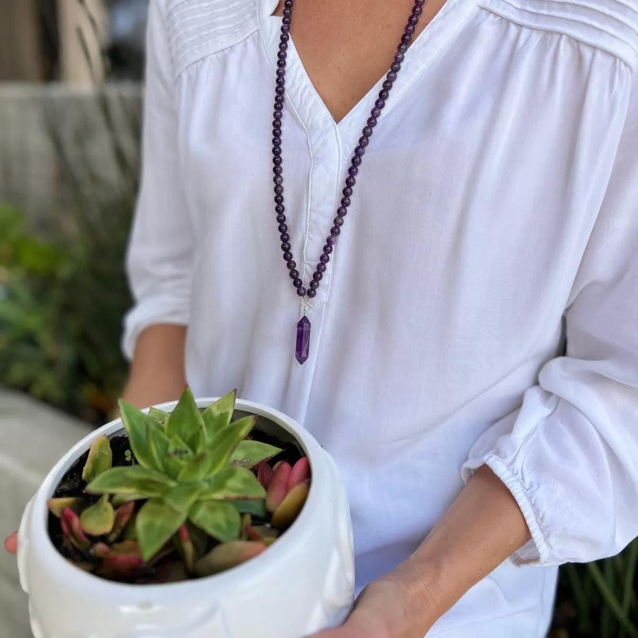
Input: Assess if the planter rim is at a larger distance from the camera than the amethyst crystal pendant. Yes or no?
Output: no
Input: Please tell me whether the sleeve cuff at (526, 506) or pixel (231, 526) is farther from the camera.
Output: the sleeve cuff at (526, 506)
Input: What's the length of the vector from the planter rim at (191, 584) to the sleeve cuff at (526, 506)?
Output: 0.294 metres
